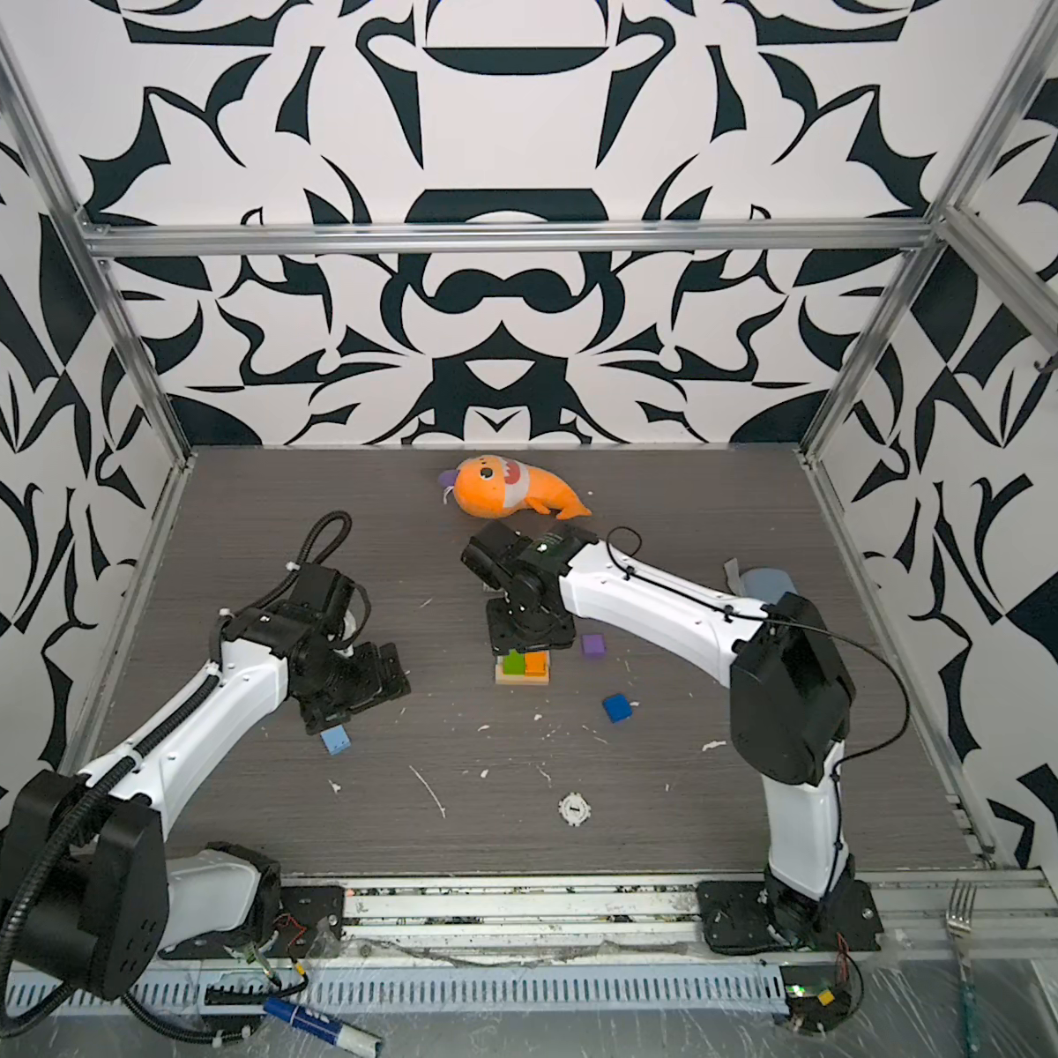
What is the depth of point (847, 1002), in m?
0.710
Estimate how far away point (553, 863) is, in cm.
79.6
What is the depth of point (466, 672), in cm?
95.0
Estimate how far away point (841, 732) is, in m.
0.548
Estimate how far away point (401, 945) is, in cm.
74.2
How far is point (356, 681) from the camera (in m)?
0.754
